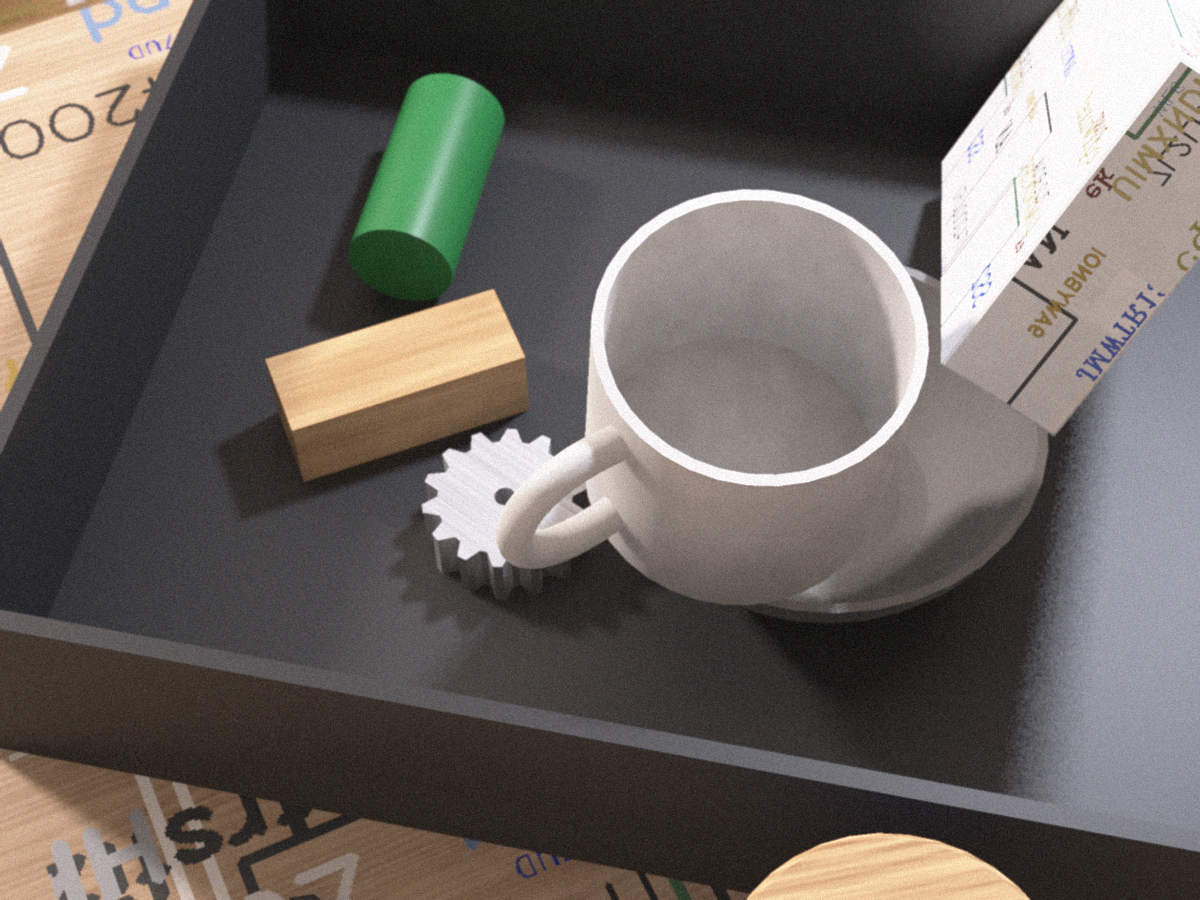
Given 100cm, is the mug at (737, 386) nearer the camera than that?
Yes.
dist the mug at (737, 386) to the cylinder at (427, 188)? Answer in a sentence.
I'd say 14.2cm.
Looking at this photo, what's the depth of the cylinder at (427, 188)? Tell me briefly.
About 70.7cm from the camera.
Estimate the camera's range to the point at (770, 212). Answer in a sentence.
That's 57.3cm.
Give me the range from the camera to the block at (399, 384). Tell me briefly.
About 67.0cm from the camera.
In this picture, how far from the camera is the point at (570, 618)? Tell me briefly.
Close to 65.2cm.
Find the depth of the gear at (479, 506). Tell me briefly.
Roughly 65.3cm.
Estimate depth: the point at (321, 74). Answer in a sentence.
I'd say 78.7cm.
